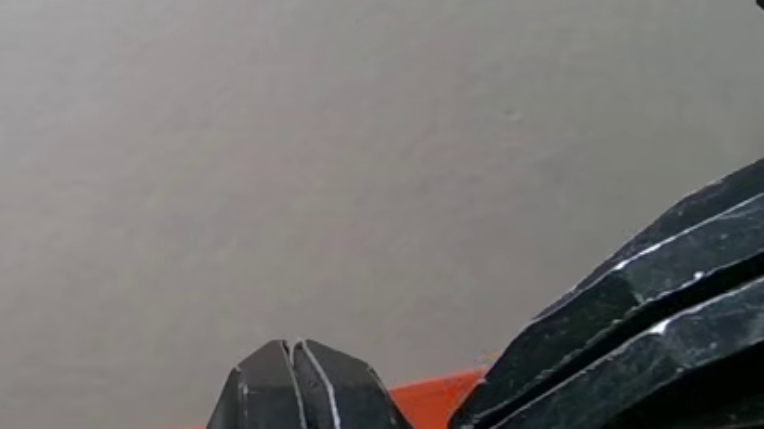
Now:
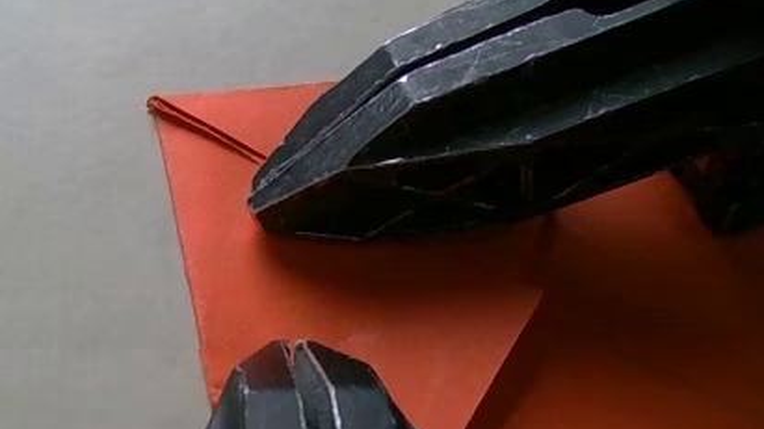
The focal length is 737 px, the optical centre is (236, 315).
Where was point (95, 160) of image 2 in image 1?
out of view
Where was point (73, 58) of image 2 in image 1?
out of view
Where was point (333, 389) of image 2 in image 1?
on the gripper
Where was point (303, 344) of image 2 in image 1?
on the gripper
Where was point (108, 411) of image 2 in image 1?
out of view
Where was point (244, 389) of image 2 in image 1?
on the gripper
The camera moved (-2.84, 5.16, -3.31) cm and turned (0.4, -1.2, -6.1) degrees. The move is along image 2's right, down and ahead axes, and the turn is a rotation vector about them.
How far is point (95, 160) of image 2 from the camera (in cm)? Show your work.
Match in image 1: out of view, so can't triangulate
Depth ~ 12.5 cm
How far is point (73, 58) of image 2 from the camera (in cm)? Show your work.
Match in image 1: out of view, so can't triangulate
Depth ~ 13.8 cm
